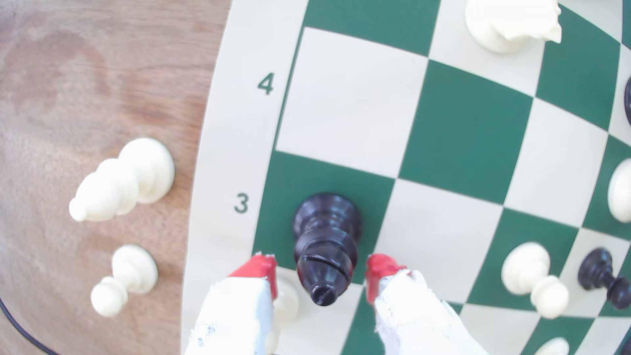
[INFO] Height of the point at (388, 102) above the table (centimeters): 0.0
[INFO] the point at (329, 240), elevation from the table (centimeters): 2.0
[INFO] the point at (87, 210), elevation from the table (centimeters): 4.2
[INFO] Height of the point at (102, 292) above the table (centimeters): 2.7
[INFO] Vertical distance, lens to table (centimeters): 11.7
